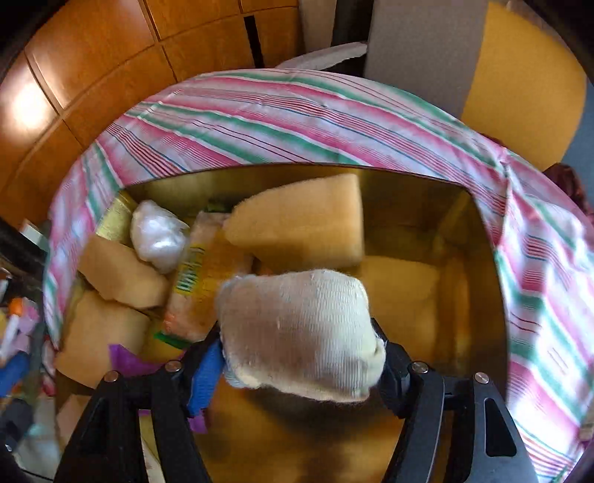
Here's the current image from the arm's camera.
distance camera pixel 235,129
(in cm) 24.8 centimetres
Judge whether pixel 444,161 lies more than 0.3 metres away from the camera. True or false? false
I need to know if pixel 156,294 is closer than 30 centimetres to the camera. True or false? true
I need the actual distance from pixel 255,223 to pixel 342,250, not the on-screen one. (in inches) 1.7 inches
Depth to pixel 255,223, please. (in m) 0.109 metres
